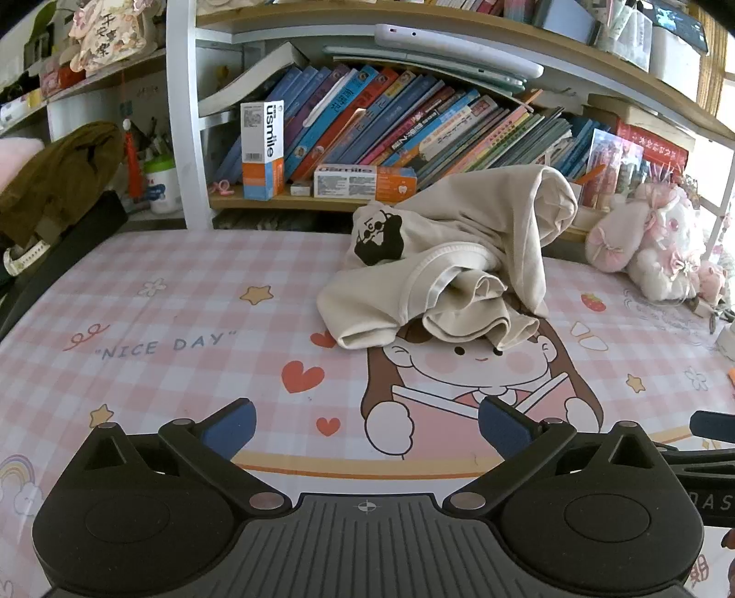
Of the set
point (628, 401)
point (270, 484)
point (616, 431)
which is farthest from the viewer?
point (628, 401)

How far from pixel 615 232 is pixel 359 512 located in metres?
0.529

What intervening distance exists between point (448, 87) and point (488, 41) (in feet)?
0.379

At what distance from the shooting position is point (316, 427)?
0.733 feet

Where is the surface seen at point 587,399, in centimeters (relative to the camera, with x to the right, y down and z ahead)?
(19.0, 7.1, 24.9)

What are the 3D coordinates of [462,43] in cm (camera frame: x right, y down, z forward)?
(10.8, -31.4, 29.3)

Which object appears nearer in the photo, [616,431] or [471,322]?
[616,431]

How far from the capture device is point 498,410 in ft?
0.383

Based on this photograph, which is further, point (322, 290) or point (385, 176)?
point (385, 176)

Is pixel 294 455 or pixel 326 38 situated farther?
pixel 326 38

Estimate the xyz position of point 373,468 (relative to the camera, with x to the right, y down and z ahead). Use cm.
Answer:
(0.3, 9.5, 20.1)

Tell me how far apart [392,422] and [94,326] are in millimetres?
325

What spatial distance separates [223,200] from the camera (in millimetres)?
465

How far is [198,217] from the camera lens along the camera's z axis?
1.515 feet

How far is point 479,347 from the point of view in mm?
296

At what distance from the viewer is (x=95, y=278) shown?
1.182ft

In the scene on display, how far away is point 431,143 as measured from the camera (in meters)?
0.465

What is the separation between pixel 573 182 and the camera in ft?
1.401

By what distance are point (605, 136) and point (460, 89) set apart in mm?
251

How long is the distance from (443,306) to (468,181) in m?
0.130

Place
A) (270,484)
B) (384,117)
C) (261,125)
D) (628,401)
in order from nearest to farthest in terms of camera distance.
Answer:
1. (270,484)
2. (628,401)
3. (261,125)
4. (384,117)

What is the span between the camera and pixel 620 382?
0.866ft

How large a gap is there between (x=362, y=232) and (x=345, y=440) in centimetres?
20.1
